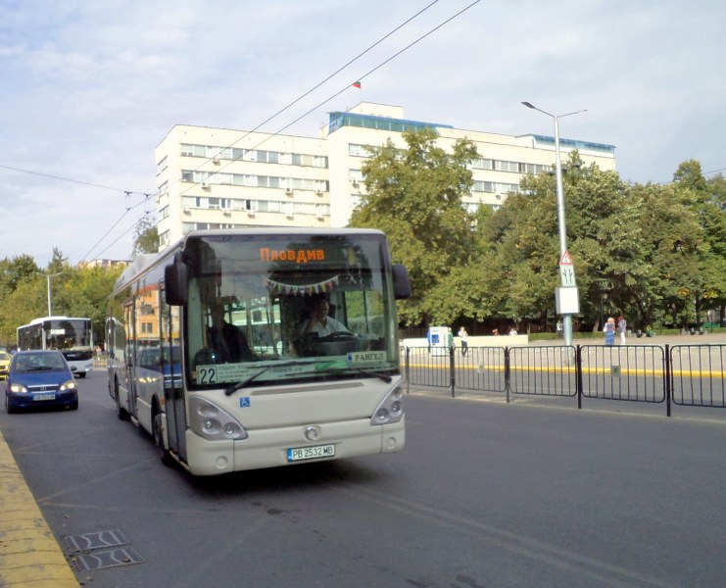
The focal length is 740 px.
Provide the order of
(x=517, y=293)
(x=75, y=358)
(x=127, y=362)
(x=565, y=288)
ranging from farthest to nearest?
(x=517, y=293), (x=75, y=358), (x=565, y=288), (x=127, y=362)

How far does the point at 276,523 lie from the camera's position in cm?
648

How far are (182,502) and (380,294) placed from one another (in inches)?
116

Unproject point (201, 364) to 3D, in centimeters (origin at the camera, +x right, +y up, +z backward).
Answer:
(-158, -68, -727)

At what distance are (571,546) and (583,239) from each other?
4662cm

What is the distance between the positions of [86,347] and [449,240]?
24682 mm

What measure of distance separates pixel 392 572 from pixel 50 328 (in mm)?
34563

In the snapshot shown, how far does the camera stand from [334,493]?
7602 millimetres

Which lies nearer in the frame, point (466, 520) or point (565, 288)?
point (466, 520)

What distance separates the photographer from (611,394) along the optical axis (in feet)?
47.6

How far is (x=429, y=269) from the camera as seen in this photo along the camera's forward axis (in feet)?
157

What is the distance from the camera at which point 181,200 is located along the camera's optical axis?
68.5m

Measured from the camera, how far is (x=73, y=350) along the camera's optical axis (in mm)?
35719

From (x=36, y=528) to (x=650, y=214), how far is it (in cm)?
5554

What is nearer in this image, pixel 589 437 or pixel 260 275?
pixel 260 275

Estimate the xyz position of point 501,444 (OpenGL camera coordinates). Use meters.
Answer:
(1.90, -2.07, -10.23)

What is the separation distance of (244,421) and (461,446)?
397 cm

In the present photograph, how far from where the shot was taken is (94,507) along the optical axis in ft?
24.5

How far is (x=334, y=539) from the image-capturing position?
5895mm

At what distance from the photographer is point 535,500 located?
691 centimetres

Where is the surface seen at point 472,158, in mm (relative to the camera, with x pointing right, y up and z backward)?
(7458, 9222, -50562)

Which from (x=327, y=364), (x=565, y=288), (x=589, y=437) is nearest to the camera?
(x=327, y=364)

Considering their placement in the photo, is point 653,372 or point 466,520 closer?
point 466,520
